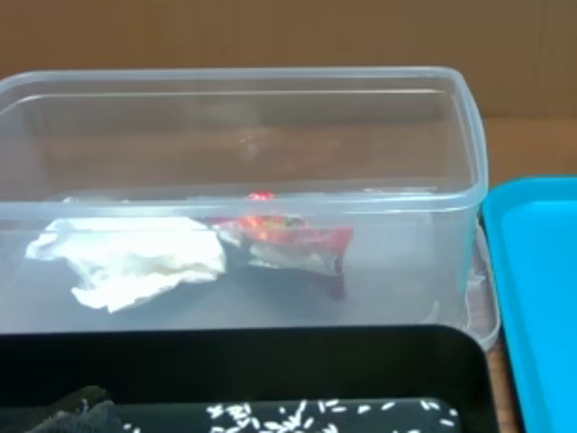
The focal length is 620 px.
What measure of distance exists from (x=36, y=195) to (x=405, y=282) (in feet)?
1.00

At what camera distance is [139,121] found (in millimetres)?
472

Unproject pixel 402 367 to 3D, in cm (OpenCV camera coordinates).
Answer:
(5.5, 7.4, 29.5)

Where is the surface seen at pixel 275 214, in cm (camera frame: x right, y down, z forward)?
(-0.4, -0.1, 28.1)

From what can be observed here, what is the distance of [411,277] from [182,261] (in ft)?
0.36

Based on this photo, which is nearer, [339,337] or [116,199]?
[339,337]

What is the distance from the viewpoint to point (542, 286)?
361mm

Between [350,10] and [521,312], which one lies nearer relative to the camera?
[521,312]

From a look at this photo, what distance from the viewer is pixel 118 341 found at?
310mm

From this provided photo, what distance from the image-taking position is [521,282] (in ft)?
1.20

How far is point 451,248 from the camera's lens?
0.28m

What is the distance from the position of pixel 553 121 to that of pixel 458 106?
0.26 m

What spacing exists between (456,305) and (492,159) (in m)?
0.25

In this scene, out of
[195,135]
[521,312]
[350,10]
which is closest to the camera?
[521,312]

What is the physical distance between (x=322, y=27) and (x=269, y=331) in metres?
0.36

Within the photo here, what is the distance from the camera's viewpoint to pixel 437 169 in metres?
0.44

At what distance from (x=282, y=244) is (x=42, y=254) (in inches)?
4.50

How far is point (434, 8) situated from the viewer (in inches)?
21.58

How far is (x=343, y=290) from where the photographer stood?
303 mm

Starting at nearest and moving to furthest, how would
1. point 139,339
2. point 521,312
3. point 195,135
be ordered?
point 139,339
point 521,312
point 195,135

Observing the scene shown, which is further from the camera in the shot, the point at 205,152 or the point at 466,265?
the point at 205,152

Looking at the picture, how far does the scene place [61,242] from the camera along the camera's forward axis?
12.26 inches

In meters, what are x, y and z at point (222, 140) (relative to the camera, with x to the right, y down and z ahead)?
(-0.046, -0.056, 0.473)
